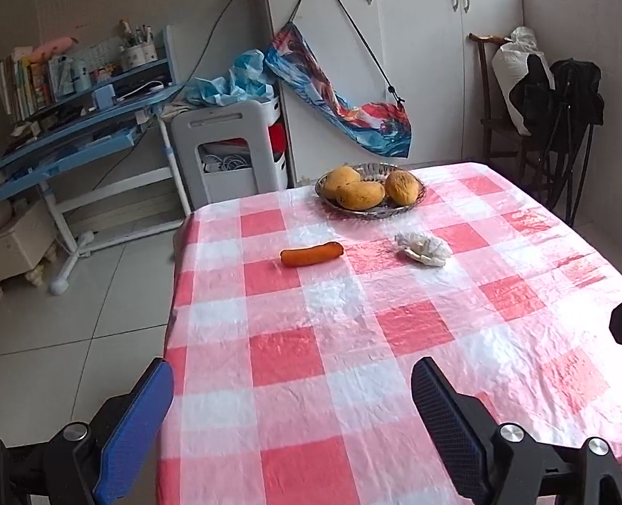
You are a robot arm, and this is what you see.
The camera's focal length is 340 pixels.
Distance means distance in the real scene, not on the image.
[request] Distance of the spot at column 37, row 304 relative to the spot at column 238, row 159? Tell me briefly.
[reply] 1.01 m or so.
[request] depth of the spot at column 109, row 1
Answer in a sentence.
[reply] Its depth is about 0.94 m.
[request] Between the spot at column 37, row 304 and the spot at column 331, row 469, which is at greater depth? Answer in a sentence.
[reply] The spot at column 37, row 304 is farther.
